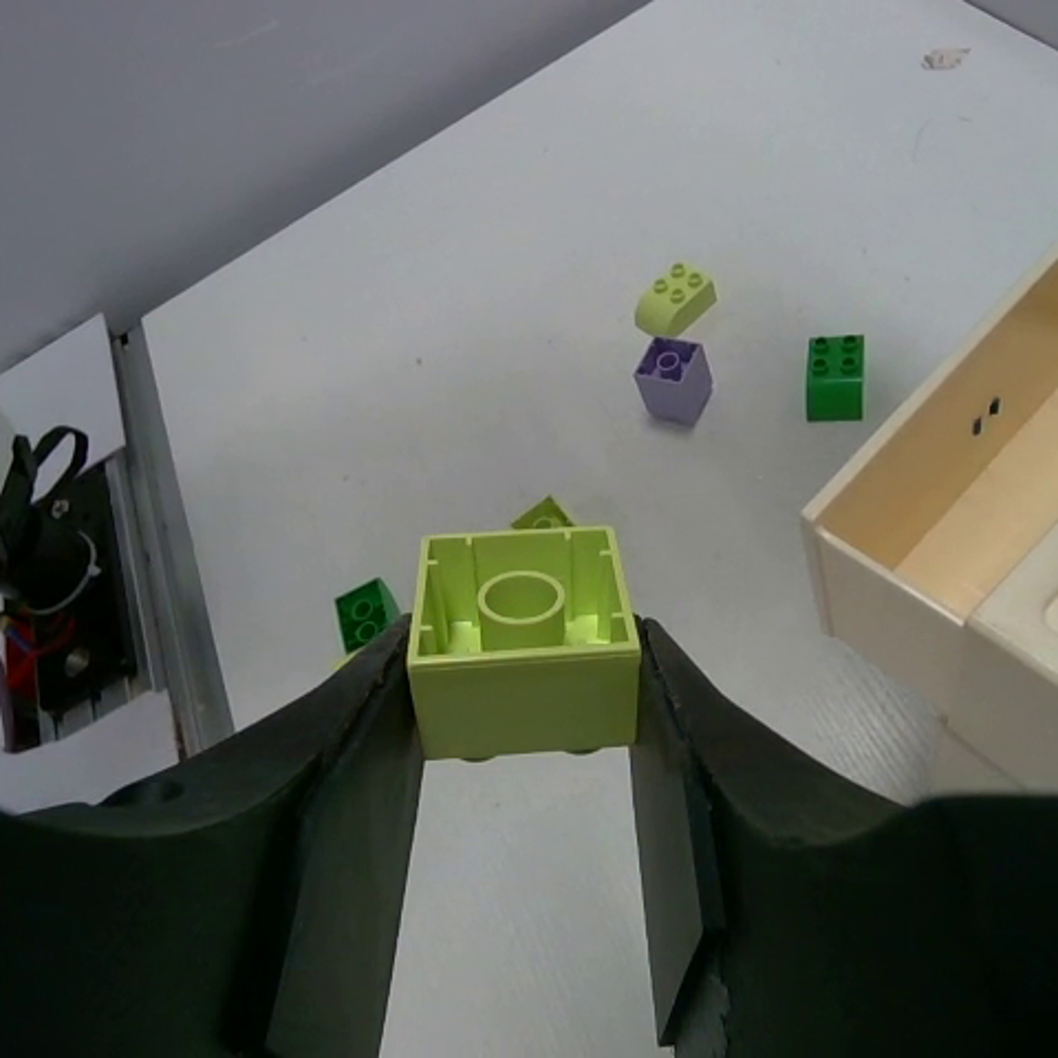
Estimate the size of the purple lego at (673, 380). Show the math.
True size ≈ 4.6 cm
Edges: (664, 417), (683, 342)
Size in the image = sqrt((683 - 664)^2 + (417 - 342)^2) = 77 px
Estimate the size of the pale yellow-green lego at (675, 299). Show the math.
True size ≈ 5.2 cm
Edges: (645, 331), (702, 273)
Size in the image = sqrt((702 - 645)^2 + (331 - 273)^2) = 81 px
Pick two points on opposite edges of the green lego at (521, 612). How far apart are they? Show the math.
True size ≈ 3.7 cm
Edges: (516, 533), (530, 751)
Size in the image = sqrt((530 - 516)^2 + (751 - 533)^2) = 218 px
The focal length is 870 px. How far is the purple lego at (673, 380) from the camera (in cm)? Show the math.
Depth = focal length * true size / size in the image = 870 * 4.6 / 77 = 52.0 cm
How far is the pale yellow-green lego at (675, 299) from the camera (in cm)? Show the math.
Depth = focal length * true size / size in the image = 870 * 5.2 / 81 = 55.9 cm
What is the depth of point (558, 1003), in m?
0.40
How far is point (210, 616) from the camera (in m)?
0.58
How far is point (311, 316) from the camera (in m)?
0.71
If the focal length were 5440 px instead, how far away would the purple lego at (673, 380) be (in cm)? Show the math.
Depth = focal length * true size / size in the image = 5440 * 4.6 / 77 = 325.0 cm
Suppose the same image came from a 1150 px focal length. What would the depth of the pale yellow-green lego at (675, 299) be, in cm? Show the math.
Depth = focal length * true size / size in the image = 1150 * 5.2 / 81 = 73.8 cm
